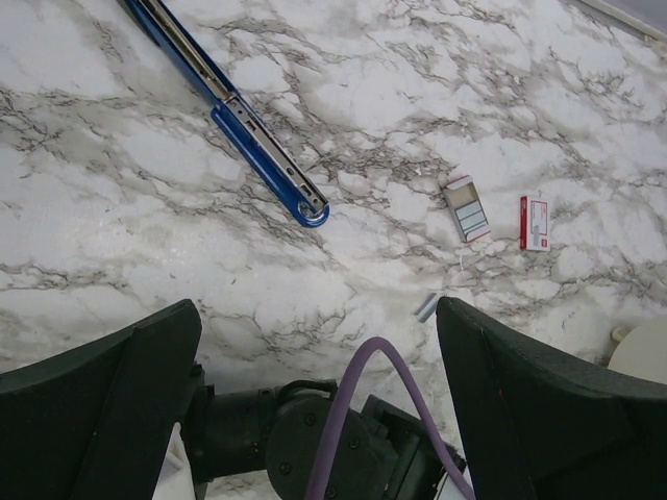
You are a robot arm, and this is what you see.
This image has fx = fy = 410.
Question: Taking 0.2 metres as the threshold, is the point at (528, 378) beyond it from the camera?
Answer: No

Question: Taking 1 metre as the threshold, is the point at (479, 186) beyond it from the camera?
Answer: No

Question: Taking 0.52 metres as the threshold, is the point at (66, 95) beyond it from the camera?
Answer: No

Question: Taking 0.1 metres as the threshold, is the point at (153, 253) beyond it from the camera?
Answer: Yes

